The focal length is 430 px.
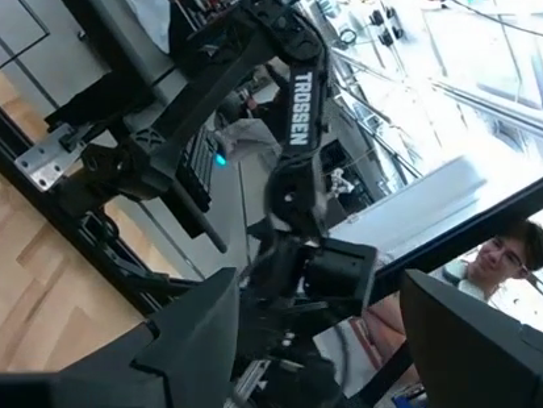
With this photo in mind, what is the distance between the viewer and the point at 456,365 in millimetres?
75

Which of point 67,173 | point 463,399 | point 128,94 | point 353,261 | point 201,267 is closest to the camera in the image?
point 463,399

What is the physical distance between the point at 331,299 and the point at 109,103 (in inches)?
24.60

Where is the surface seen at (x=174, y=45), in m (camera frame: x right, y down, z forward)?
(-0.235, -0.383, 1.040)

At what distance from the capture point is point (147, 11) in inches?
39.06

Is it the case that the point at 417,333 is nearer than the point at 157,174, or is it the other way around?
the point at 417,333

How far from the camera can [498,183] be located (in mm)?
3973

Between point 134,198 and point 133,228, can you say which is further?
point 133,228

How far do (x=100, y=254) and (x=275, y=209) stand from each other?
273 mm

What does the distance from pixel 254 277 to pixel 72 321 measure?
22.5cm

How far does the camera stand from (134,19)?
0.931m

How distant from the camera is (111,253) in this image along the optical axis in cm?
59.8

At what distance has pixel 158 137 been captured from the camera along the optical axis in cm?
54.5

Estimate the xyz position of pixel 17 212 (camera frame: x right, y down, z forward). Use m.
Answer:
(-0.304, 0.010, 0.515)

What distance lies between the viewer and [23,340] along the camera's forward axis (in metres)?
0.423

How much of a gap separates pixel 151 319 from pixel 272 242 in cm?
39.5

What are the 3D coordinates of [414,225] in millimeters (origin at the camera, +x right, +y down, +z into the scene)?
(1412, 214, 4154)

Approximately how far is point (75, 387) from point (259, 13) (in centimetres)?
56.0

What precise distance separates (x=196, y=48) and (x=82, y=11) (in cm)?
29.4

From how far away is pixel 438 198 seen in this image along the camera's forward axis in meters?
4.070

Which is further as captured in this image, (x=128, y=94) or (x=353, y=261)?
(x=128, y=94)

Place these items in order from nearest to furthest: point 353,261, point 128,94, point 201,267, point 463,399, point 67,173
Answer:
point 463,399, point 353,261, point 67,173, point 128,94, point 201,267

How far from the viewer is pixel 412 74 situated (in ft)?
14.883
